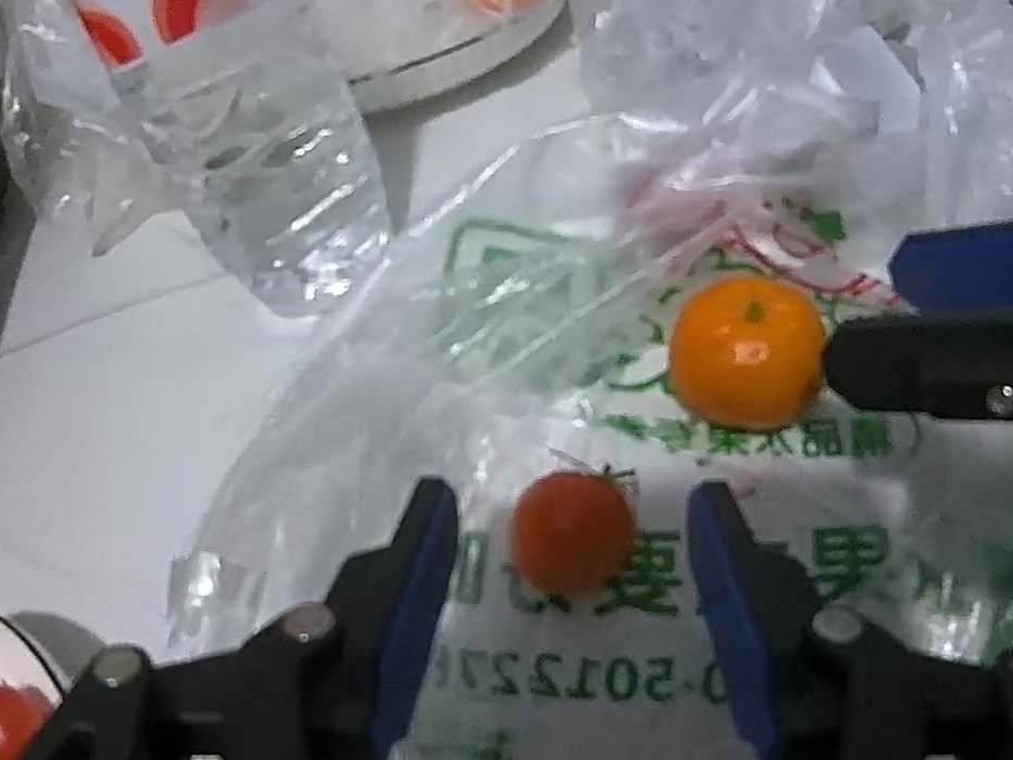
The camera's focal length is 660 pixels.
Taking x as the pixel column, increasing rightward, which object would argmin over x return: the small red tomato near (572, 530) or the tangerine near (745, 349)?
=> the small red tomato
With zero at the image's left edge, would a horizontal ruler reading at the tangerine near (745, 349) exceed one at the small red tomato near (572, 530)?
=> yes
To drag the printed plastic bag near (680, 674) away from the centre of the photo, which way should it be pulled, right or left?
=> right
